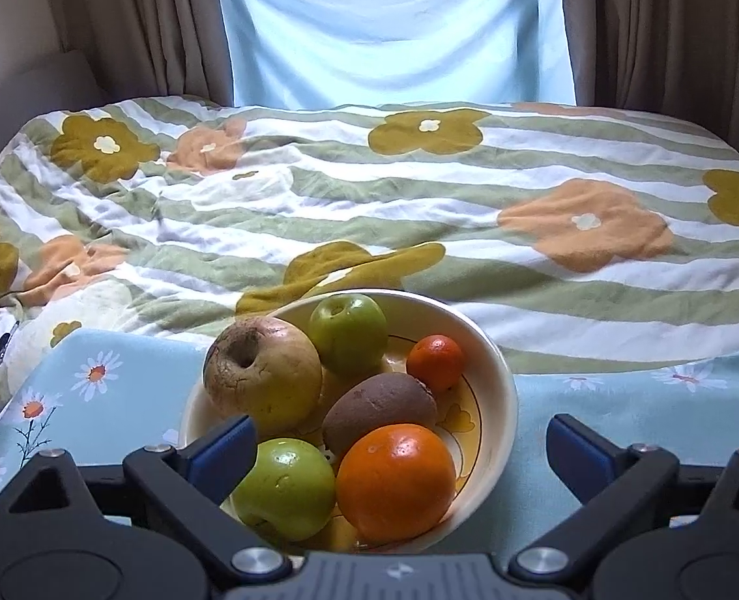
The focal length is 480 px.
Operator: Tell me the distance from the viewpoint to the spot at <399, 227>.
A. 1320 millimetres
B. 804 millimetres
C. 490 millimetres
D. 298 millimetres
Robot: B
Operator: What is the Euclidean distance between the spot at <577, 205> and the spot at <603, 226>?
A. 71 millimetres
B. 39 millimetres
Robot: A
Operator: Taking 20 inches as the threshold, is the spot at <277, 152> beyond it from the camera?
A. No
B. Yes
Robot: B
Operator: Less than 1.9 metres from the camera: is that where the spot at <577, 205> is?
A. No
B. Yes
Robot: B
